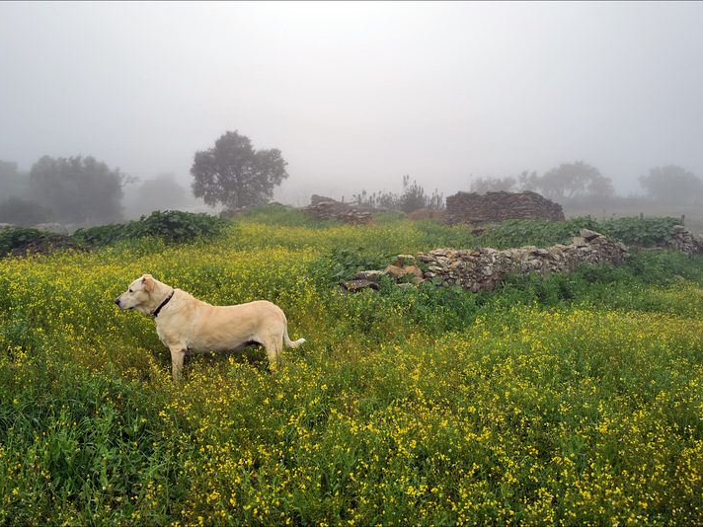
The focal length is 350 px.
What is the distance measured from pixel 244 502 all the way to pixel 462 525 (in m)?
1.52

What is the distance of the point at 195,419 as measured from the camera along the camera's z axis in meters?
3.22

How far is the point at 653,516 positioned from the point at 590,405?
1.22 m

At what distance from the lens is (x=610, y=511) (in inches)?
101

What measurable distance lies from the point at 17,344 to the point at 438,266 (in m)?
7.58

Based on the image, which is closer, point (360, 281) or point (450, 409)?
point (450, 409)

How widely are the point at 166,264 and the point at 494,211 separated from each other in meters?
22.1

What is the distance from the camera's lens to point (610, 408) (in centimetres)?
379

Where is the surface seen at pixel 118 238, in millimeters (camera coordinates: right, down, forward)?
(-8691, -936, 12740)

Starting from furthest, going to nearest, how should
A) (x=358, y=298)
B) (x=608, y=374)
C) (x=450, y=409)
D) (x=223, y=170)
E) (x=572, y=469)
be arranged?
(x=223, y=170) → (x=358, y=298) → (x=608, y=374) → (x=450, y=409) → (x=572, y=469)

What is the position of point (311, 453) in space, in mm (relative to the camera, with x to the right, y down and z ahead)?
(-335, 1569, 2888)

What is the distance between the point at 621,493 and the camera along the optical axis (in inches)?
105

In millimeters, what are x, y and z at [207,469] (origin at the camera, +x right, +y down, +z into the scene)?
(-1128, 1611, 2701)

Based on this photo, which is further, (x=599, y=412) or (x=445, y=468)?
(x=599, y=412)

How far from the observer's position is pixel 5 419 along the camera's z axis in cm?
310

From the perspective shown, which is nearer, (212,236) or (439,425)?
(439,425)

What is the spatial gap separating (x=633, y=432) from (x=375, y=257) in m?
5.83

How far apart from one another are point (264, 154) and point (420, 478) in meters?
41.8

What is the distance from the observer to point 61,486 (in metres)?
2.64

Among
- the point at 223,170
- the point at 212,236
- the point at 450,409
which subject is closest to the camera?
the point at 450,409

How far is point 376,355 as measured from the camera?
4585 mm

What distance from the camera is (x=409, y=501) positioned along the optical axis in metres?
2.52

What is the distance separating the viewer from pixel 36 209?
122 feet
